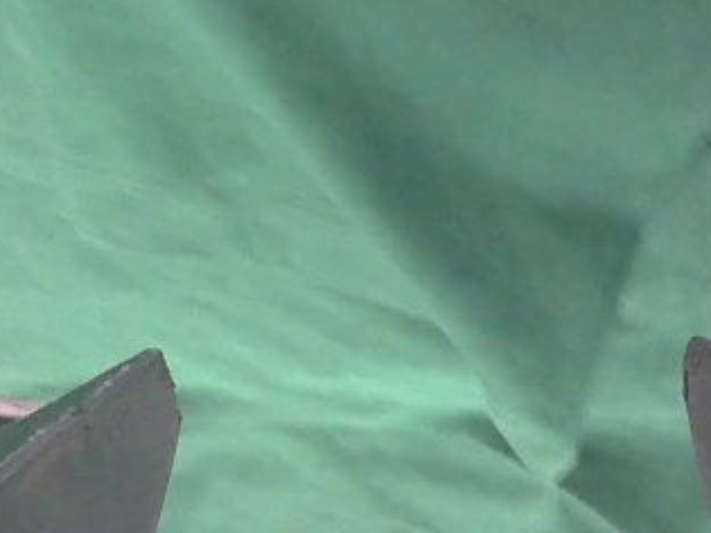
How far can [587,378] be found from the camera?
250 mm

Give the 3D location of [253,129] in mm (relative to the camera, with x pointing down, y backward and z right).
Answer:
(-37, -244, -27)

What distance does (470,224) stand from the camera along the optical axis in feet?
0.780

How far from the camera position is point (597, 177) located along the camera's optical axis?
216mm

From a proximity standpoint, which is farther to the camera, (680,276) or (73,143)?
(73,143)

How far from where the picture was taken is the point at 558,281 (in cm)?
23.8

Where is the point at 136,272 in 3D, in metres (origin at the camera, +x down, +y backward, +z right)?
(0.002, -0.292, -0.070)

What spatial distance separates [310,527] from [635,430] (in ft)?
0.448

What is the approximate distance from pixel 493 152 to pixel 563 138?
19 mm

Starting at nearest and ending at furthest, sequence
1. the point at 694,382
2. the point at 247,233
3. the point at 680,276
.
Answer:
1. the point at 694,382
2. the point at 680,276
3. the point at 247,233

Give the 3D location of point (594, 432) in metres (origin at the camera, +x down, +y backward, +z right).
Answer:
(0.050, -0.260, 0.072)

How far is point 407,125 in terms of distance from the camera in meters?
0.227

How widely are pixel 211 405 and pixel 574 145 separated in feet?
0.547

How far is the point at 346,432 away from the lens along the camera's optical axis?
301 millimetres

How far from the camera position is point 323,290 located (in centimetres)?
26.8

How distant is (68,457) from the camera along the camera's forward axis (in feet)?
0.357

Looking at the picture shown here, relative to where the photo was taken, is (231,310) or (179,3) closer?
(179,3)

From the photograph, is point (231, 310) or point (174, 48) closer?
point (174, 48)

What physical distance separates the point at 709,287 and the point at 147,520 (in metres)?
0.154

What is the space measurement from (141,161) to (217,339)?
66 mm

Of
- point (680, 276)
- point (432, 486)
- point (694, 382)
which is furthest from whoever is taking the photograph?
point (432, 486)

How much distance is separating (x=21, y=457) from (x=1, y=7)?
0.187 metres

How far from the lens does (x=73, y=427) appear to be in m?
0.111
